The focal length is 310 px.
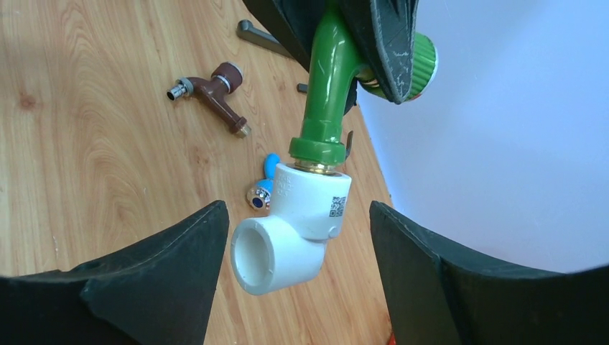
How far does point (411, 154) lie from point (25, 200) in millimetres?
633

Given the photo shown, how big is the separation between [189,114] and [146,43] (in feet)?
0.33

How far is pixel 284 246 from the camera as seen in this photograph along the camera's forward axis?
0.431 ft

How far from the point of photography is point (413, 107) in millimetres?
660

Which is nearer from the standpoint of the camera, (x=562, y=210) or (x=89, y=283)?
(x=89, y=283)

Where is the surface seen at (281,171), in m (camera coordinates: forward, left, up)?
(0.136, 0.009, 0.000)

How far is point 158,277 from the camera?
77 mm

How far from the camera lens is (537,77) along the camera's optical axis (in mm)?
519

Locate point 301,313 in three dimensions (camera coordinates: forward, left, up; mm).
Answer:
(416, -1, -193)

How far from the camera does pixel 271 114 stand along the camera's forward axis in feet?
1.63

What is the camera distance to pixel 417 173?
66.7 cm

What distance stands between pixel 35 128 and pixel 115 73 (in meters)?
0.10

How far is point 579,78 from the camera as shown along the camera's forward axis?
19.11 inches

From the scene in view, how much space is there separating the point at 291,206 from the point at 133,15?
14.98 inches

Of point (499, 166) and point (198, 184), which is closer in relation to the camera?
point (198, 184)

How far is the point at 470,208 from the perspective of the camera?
1.984 ft

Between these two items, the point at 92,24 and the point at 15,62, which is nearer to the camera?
the point at 15,62

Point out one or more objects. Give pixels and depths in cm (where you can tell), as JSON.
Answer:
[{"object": "blue faucet", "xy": [263, 188], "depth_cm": 39.4}, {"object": "brown faucet", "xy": [215, 88], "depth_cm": 40.3}, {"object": "green water faucet", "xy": [328, 85]}, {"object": "white elbow fitting", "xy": [293, 228], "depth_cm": 13.6}]
